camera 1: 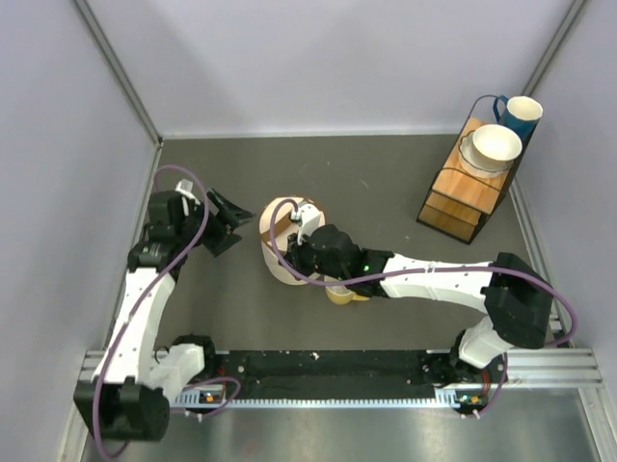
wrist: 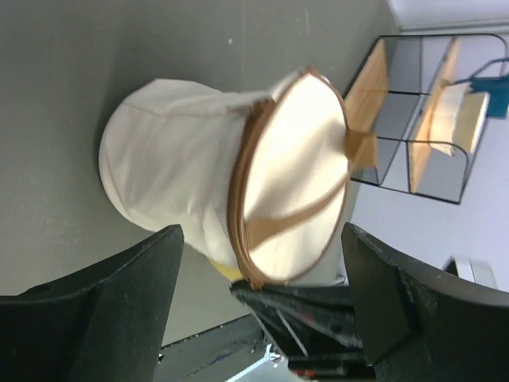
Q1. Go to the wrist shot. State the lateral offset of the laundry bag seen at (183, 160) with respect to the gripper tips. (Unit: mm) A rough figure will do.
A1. Left 55 millimeters

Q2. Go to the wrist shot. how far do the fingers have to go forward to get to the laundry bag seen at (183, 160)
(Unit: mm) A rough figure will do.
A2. 76 millimeters

